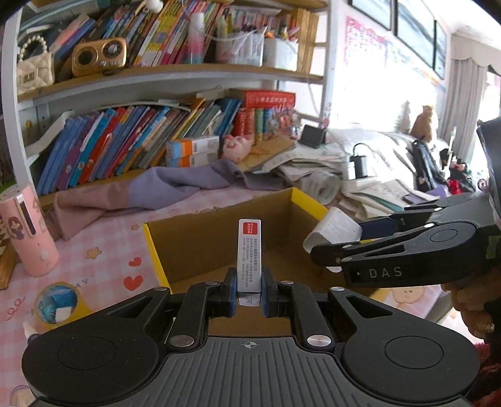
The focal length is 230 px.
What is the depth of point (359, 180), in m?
0.59
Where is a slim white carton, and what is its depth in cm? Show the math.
Pixel: (249, 254)
Edges: (237, 262), (261, 262)
Size in pixels = 261 - 237 = 24 px
True size ≈ 1.4 cm
Depth = focal length * true size / size in pixels = 230 * 1.4 / 24 = 13.4 cm
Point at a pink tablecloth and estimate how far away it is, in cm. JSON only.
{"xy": [106, 250], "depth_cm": 38.5}
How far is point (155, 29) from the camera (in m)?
0.43
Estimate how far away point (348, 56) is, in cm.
103.4
